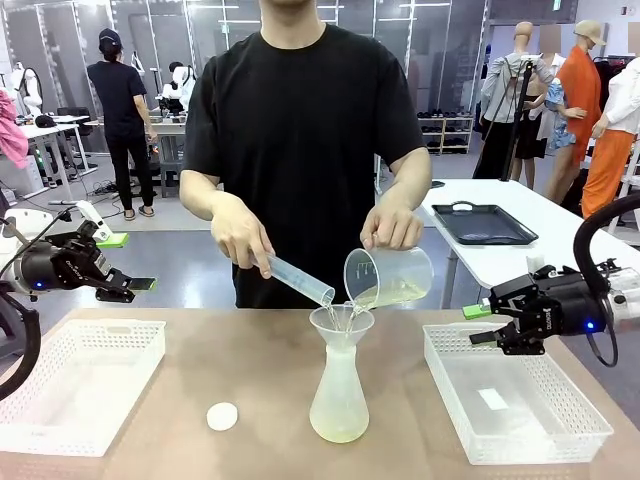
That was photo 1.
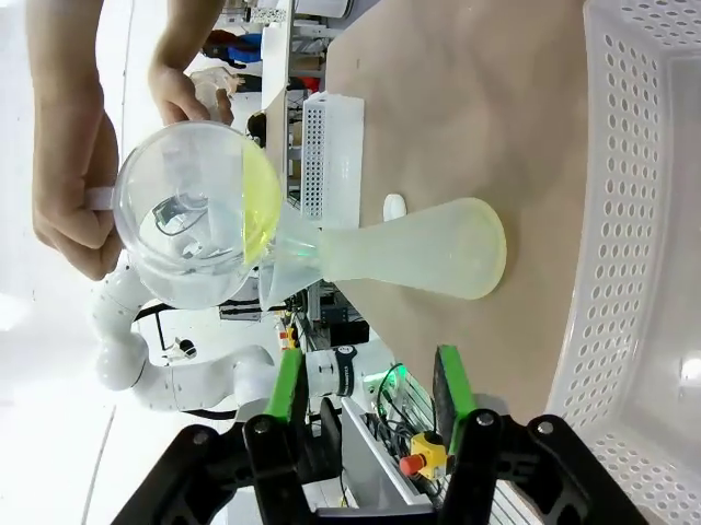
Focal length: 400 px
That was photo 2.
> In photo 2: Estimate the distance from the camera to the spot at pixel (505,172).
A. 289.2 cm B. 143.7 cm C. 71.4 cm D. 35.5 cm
D. 35.5 cm
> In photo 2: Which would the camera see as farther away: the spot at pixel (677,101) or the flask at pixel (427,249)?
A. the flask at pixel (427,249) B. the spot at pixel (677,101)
A. the flask at pixel (427,249)
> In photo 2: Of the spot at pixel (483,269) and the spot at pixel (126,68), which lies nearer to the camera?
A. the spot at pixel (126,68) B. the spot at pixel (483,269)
B. the spot at pixel (483,269)
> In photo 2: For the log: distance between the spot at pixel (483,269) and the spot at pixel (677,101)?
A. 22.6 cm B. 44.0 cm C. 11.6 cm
A. 22.6 cm
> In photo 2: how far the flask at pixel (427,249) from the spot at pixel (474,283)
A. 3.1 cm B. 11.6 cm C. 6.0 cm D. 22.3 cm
C. 6.0 cm
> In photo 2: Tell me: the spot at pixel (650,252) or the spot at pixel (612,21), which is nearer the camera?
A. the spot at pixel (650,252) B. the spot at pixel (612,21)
B. the spot at pixel (612,21)
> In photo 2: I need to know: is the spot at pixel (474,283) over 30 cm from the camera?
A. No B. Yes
B. Yes
